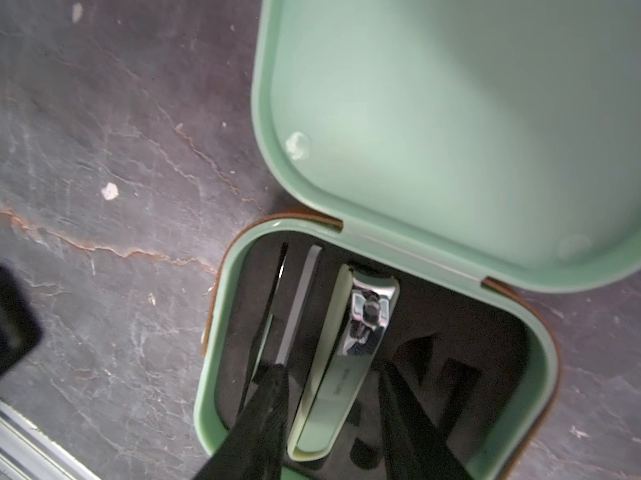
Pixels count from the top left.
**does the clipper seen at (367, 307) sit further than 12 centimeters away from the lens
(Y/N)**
N

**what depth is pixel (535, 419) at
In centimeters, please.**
approx. 9.6 centimeters

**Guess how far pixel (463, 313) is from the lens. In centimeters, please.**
approx. 9.2 centimeters

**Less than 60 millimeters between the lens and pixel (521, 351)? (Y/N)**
N

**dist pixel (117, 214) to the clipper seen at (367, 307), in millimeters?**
approx. 110 millimeters

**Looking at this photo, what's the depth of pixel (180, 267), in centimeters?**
approx. 11.9 centimeters

